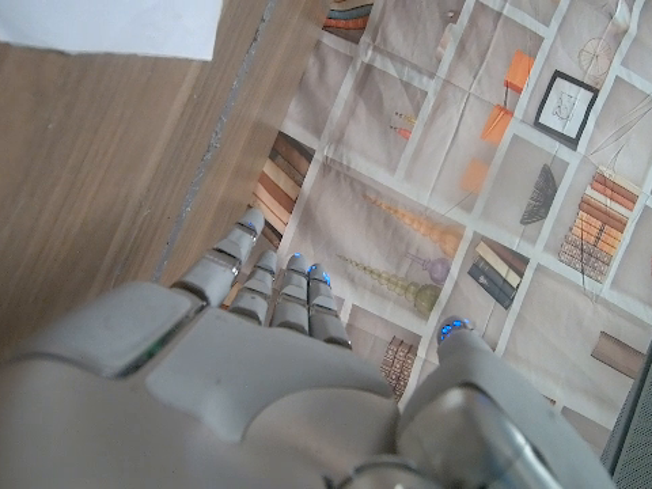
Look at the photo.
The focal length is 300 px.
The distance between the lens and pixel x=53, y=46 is 11.2 cm.
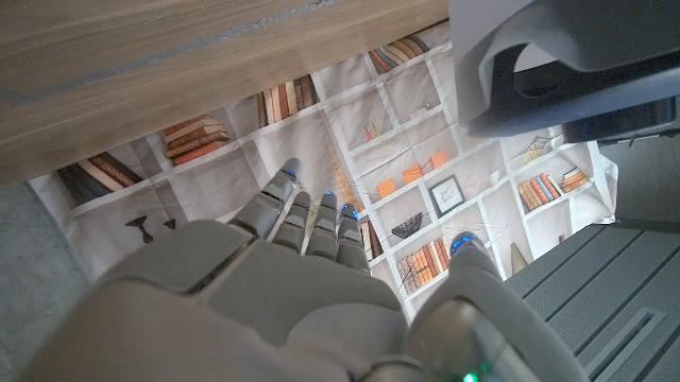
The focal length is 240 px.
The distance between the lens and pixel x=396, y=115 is 71.8 cm.
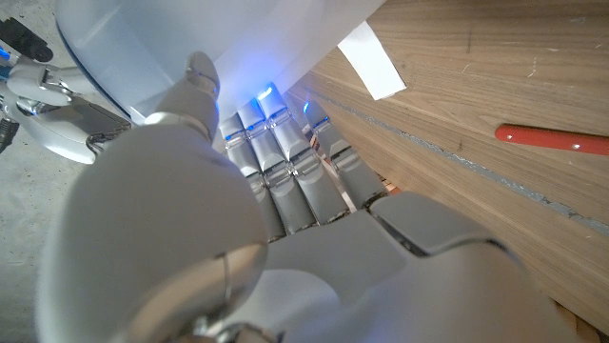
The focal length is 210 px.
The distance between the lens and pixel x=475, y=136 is 29.9 cm.
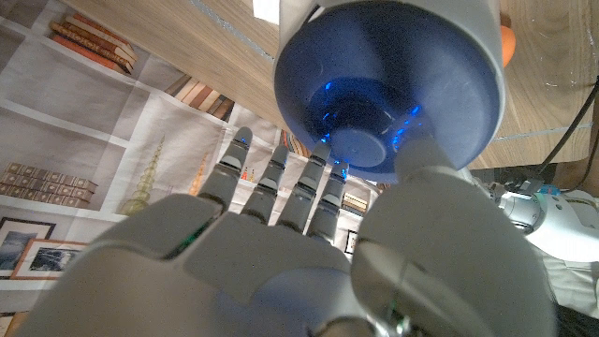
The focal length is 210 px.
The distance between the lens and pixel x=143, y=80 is 55.6 cm.
